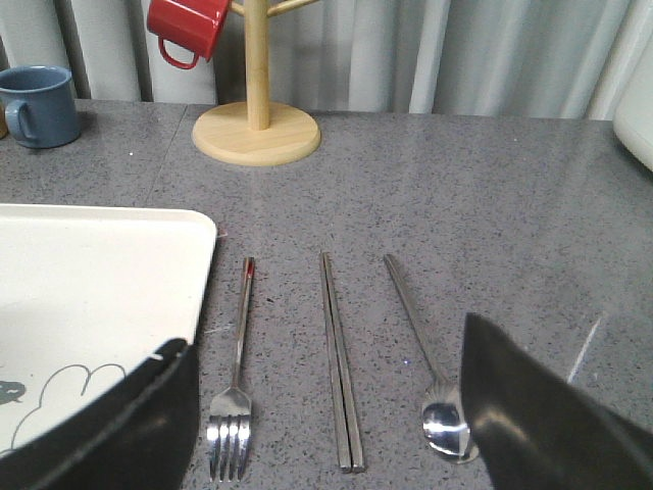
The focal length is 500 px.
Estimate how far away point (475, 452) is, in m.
0.296
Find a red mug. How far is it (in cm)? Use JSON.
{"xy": [186, 26], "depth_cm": 50.3}
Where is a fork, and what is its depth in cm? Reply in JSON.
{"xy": [237, 378], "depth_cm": 32.6}
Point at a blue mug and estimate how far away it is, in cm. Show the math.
Pixel: (42, 103)
Edges: (32, 66), (46, 148)
Size in the image = √((46 - 32)² + (148 - 66)²) = 83 px
Physical size ≈ 9.2 cm
Depth = focal length × physical size / size in the image = 500 × 9.2 / 83 = 55.4 cm
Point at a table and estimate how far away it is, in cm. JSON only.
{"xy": [458, 194], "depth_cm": 52.2}
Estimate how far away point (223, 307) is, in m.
0.376
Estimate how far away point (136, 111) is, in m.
0.629
